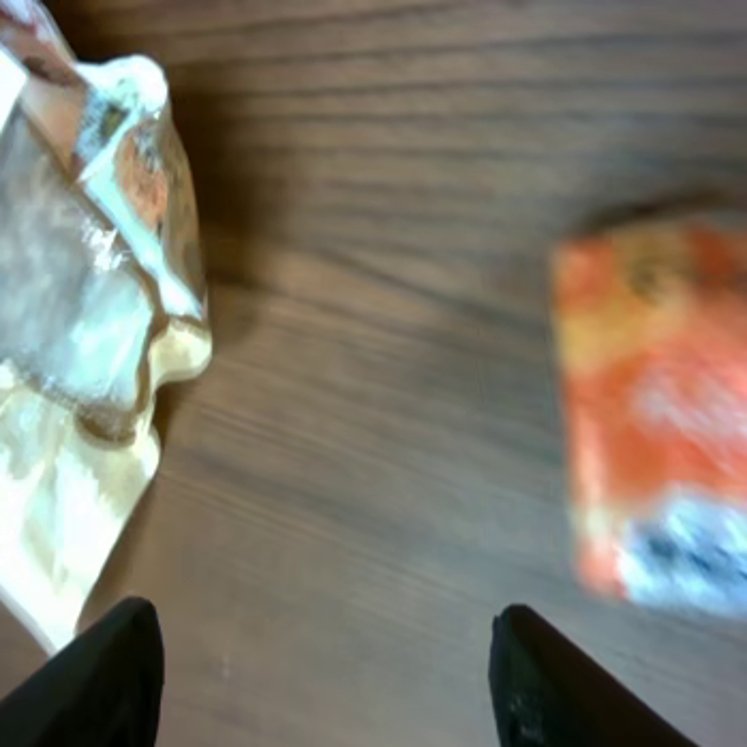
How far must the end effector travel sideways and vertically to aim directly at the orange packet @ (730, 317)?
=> right: 0.067 m, then up: 0.032 m
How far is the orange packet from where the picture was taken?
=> 0.117 m
